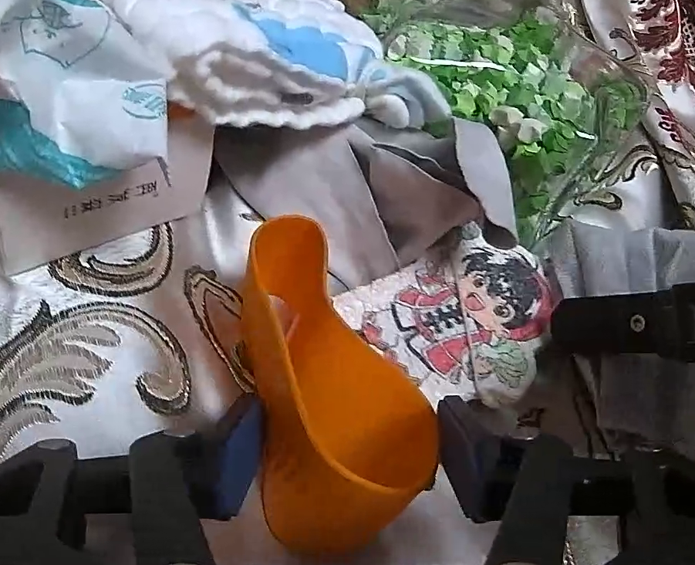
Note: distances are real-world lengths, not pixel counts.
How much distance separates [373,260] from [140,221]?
0.283ft

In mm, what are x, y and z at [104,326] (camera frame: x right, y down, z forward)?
(-72, 13, 162)

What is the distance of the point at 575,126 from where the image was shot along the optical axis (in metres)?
0.250

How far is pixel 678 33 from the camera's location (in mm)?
383

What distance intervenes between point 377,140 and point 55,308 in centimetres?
12.9

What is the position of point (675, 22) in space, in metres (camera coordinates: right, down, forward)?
(0.267, -0.211, 0.382)

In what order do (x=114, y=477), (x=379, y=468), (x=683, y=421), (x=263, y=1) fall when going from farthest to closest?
(x=263, y=1), (x=683, y=421), (x=379, y=468), (x=114, y=477)

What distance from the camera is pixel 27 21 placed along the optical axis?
0.112 m

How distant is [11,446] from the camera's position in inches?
5.06

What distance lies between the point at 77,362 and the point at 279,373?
62mm

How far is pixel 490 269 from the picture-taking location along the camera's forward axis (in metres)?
0.218

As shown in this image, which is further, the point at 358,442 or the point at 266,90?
the point at 266,90

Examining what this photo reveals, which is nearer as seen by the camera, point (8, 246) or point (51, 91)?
point (51, 91)

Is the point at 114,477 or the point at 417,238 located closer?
the point at 114,477

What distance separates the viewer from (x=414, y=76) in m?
0.207

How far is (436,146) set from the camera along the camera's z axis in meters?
0.204

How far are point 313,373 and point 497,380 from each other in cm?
6.8

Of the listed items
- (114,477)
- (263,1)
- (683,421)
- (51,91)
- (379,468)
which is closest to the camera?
(114,477)

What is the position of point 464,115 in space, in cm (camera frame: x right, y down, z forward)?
(5.1, -7.3, 24.3)

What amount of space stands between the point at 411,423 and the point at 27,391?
4.14 inches

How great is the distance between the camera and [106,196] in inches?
6.82

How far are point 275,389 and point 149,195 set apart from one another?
8.8cm

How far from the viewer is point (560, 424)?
200mm
